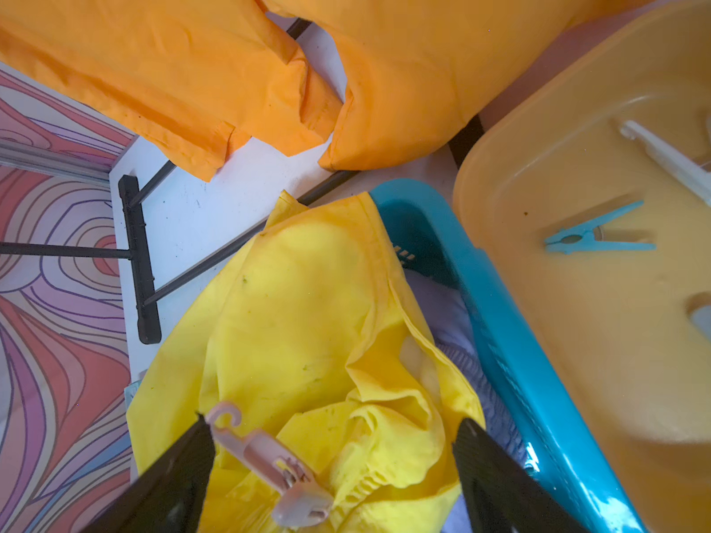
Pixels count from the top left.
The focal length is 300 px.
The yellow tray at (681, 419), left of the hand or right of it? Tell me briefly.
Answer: Should be right.
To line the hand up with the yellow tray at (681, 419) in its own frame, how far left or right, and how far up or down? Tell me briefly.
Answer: It's 8 in right and 3 in down.
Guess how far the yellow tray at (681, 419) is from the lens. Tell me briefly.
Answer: It's about 7 in away.
